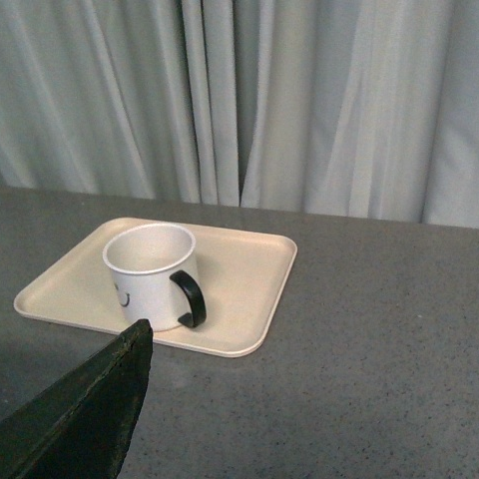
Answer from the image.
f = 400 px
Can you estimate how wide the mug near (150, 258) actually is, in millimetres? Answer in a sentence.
The estimated width of the mug near (150, 258) is 84 millimetres.
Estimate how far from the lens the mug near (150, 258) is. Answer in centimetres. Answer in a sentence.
The camera sees the mug near (150, 258) at a depth of 45.8 centimetres.
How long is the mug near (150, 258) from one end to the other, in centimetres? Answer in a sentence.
In the real world, the longest dimension of the mug near (150, 258) is about 11.9 centimetres.
